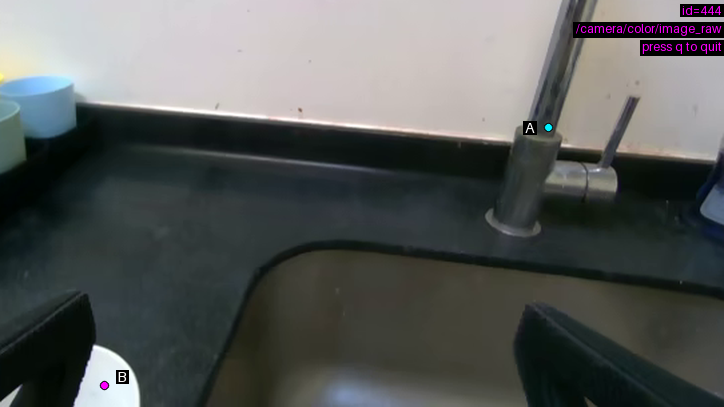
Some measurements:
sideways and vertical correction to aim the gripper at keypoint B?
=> left by 123 mm; down by 159 mm
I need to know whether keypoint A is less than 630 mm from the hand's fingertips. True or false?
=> true
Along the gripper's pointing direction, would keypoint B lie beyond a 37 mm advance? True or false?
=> true
